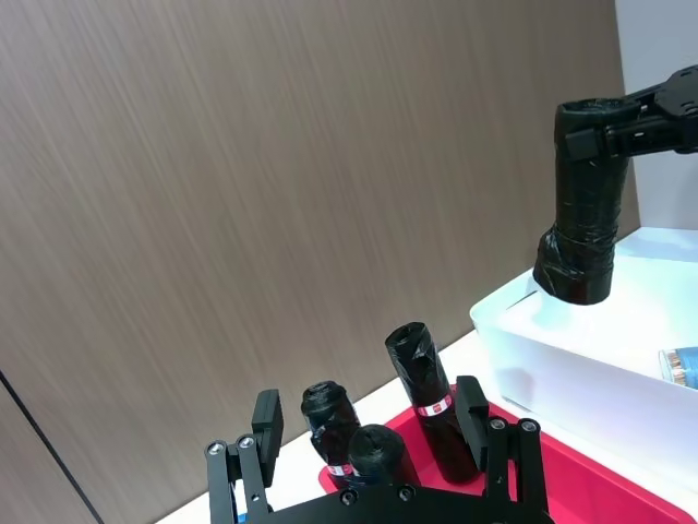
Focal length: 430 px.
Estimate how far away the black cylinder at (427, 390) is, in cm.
41.2
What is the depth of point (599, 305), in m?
0.559
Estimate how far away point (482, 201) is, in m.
0.659
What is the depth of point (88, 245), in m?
0.448
